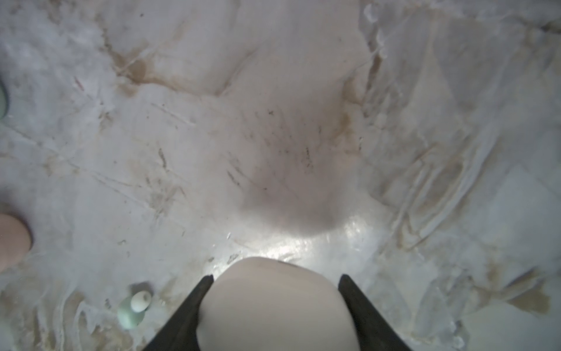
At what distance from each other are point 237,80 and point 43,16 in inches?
4.92

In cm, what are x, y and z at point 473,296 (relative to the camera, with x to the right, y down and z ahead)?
(11.8, 6.9, 11.7)

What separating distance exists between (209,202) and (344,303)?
0.09 m

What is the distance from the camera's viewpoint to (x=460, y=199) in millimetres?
107

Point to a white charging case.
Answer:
(276, 306)

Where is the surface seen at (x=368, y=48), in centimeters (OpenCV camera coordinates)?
(4.6, -5.9, 9.9)

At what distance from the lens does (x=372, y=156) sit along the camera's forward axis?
0.357 ft

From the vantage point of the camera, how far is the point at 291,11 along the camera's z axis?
100 millimetres

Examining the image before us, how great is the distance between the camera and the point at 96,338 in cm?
16.9

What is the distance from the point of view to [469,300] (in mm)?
118

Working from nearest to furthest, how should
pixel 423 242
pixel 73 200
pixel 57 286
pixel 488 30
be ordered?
pixel 488 30 → pixel 423 242 → pixel 73 200 → pixel 57 286

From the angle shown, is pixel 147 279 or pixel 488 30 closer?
pixel 488 30

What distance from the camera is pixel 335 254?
123 mm

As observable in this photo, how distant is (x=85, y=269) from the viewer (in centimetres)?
15.5

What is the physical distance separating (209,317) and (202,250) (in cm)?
7.1

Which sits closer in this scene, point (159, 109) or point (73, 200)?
point (159, 109)

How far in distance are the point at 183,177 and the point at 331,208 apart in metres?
0.10

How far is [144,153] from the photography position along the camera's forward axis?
127 millimetres
